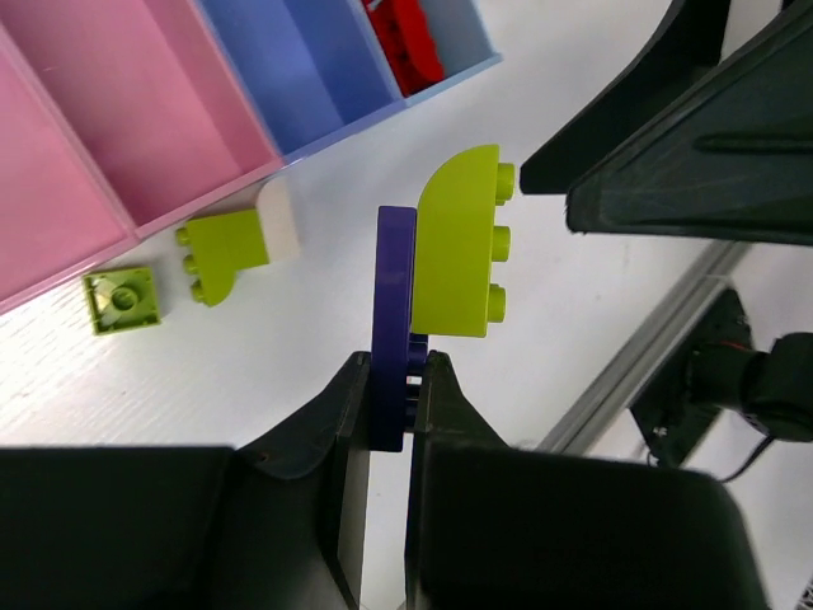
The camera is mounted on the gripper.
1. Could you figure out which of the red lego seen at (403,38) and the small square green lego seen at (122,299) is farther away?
red lego
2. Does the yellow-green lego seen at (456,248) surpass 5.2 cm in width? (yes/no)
No
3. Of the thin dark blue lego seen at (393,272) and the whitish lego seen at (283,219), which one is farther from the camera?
whitish lego
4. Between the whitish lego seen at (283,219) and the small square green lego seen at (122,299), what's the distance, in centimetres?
9.4
